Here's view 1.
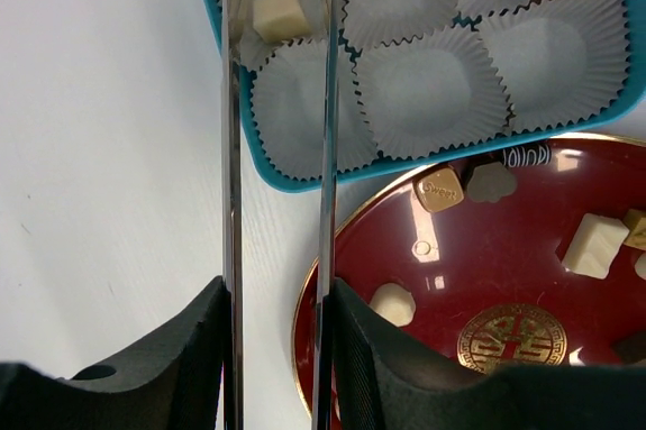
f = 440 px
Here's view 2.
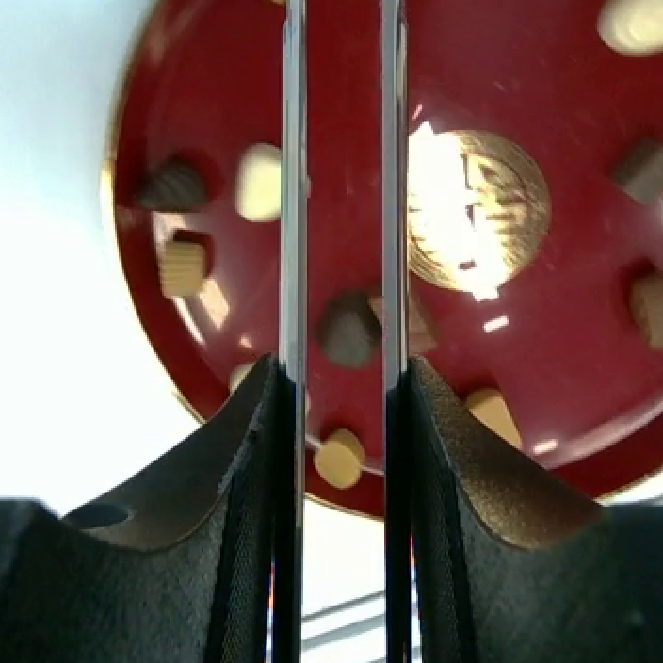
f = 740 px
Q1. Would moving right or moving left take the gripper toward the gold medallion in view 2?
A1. right

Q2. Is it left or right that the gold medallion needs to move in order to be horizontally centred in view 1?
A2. left

